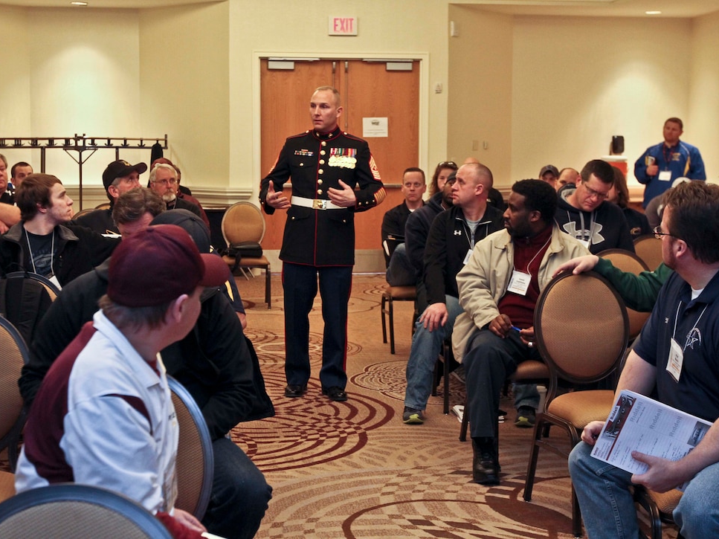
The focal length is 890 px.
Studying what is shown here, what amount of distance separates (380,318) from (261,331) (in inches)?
48.8

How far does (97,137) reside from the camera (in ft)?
38.4

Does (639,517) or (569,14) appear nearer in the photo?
(639,517)

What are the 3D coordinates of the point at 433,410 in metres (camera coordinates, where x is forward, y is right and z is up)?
(5.21, 0.43, -0.83)

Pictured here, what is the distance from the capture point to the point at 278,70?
1113 cm

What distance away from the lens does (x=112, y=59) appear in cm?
1235

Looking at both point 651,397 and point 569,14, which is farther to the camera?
point 569,14

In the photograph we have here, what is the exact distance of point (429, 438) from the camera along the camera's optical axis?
4674mm

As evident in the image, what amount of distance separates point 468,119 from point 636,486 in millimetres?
9339

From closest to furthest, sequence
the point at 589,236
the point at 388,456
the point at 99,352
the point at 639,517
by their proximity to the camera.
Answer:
the point at 99,352, the point at 639,517, the point at 388,456, the point at 589,236

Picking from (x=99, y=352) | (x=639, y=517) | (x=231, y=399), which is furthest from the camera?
(x=639, y=517)

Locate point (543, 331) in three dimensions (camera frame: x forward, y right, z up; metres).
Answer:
(3.81, 0.79, -0.27)

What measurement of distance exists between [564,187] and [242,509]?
211 inches

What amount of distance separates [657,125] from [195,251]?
41.0 feet

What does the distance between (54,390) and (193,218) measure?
148cm

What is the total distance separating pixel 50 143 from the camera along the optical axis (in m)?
11.6

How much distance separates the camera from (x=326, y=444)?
455cm

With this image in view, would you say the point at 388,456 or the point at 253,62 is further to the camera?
the point at 253,62

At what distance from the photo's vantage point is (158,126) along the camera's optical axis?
39.9 ft

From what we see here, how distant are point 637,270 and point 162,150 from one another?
334 inches

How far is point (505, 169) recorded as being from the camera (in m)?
12.5

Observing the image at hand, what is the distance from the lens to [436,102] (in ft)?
37.2

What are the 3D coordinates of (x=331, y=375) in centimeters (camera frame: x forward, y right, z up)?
(547, -17, -65)
